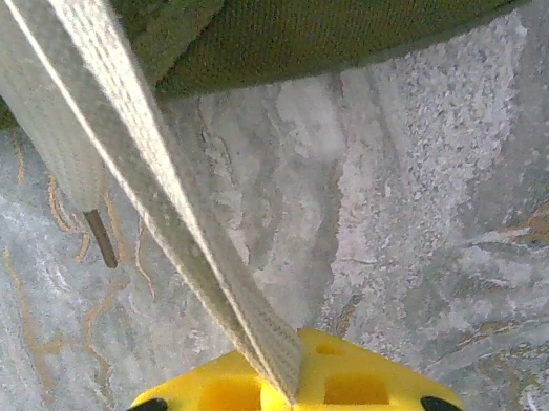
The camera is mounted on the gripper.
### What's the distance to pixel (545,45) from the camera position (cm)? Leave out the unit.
11.2

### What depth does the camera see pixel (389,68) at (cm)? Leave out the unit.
11.0

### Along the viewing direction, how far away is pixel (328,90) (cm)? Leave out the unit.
11.0

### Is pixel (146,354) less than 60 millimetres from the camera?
Nope

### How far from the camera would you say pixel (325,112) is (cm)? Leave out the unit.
11.1

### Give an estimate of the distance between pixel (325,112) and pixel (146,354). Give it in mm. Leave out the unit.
87

